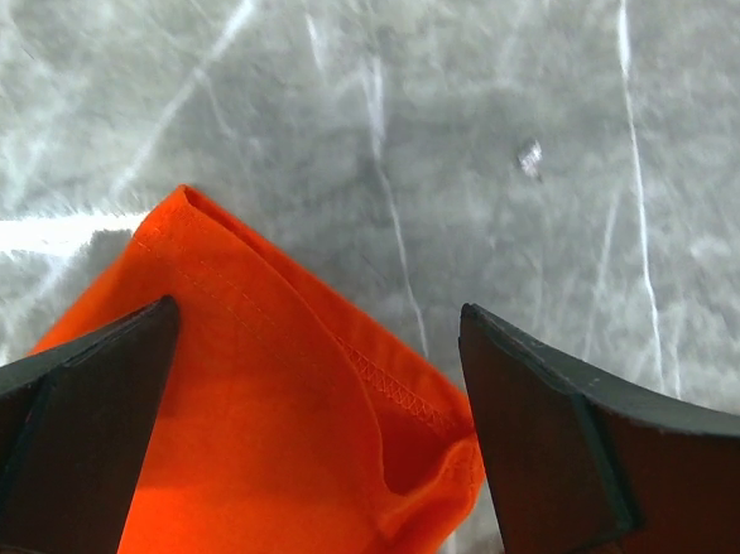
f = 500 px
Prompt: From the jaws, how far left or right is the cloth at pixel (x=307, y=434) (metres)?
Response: 0.003 metres to the left

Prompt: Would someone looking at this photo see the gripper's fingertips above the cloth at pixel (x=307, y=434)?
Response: yes

